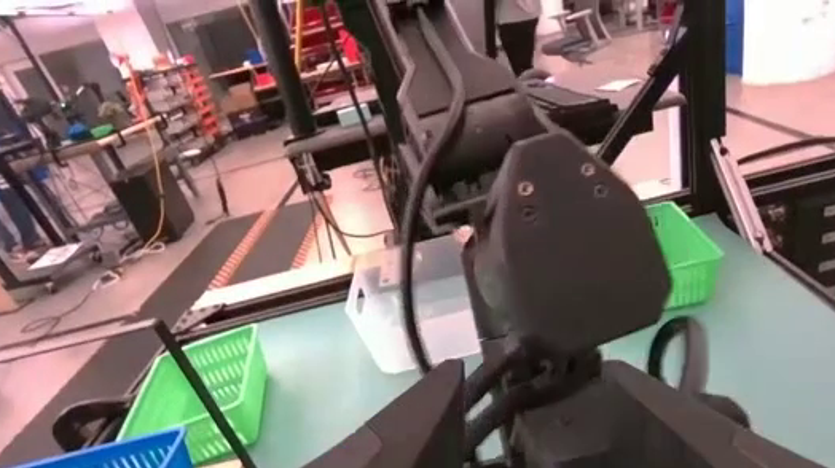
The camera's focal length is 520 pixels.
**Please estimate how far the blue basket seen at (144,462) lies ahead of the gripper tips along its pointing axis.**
About 20.9 cm

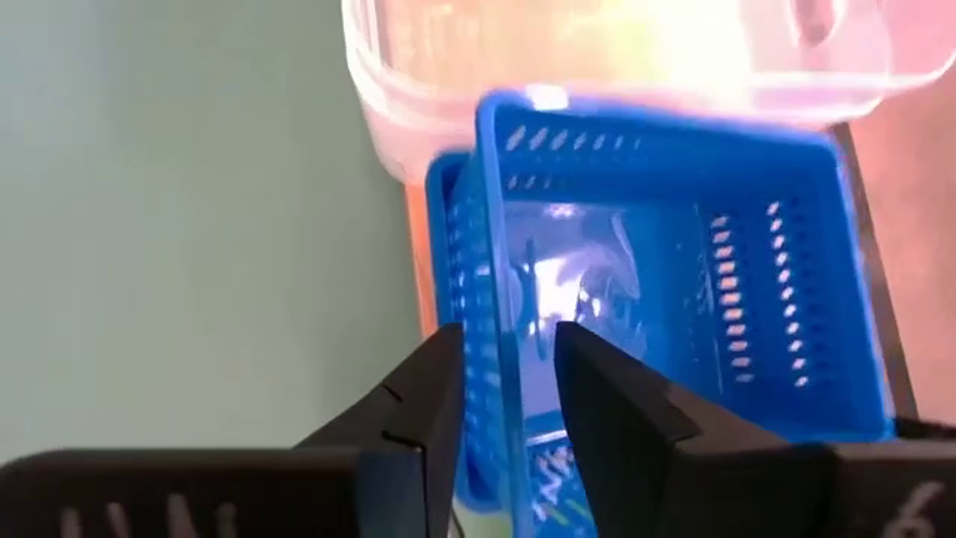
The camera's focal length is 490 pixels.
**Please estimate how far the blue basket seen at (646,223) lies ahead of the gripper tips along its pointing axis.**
About 12.2 cm

